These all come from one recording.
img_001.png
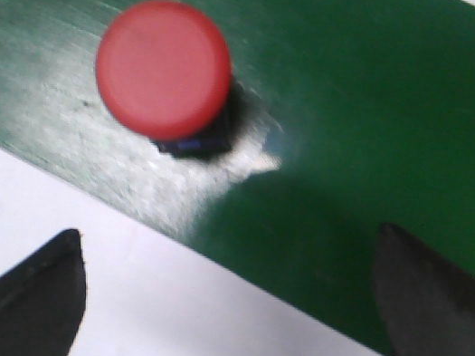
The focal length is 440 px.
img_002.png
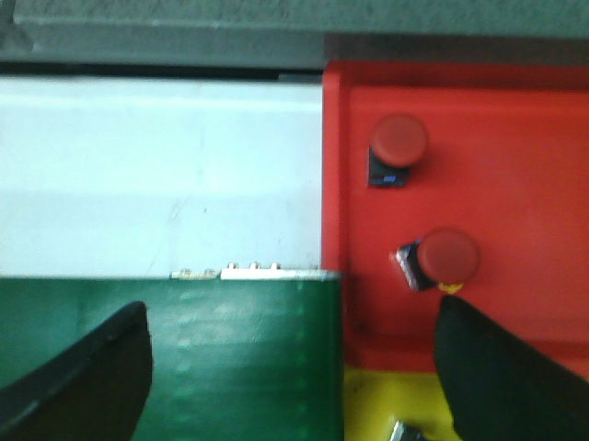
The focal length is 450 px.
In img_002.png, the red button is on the right.
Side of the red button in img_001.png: left.
